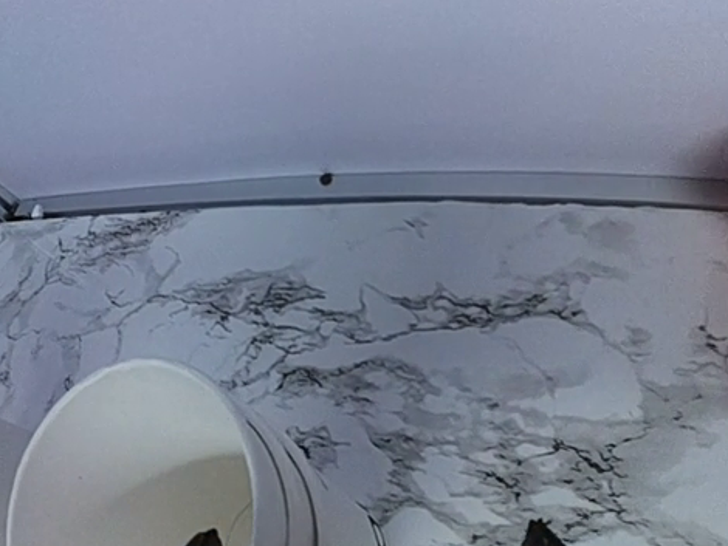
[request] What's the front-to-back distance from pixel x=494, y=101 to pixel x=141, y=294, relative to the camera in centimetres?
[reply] 7.8 centimeters
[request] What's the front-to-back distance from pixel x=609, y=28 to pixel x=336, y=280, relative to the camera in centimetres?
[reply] 9.0 centimeters
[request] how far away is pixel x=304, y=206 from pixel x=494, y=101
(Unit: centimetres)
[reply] 14.1 centimeters
